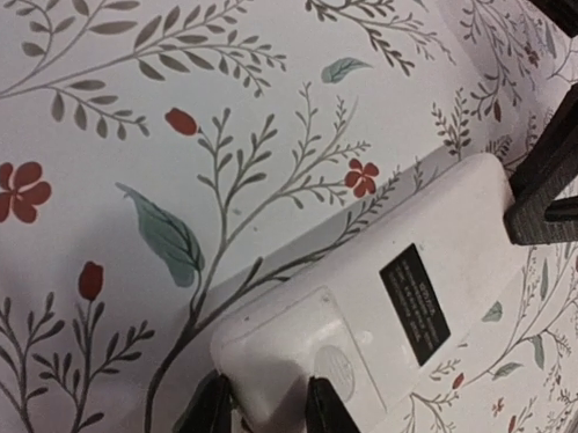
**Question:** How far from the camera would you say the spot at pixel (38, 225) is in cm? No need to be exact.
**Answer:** Approx. 8 cm

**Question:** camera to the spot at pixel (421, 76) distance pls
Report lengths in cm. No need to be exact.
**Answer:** Approx. 15 cm

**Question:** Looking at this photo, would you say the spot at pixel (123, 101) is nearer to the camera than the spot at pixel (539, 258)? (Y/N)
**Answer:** Y

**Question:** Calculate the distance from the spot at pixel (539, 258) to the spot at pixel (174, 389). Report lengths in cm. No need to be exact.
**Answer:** Approx. 19 cm

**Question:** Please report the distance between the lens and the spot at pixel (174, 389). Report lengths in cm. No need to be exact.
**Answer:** Approx. 10 cm

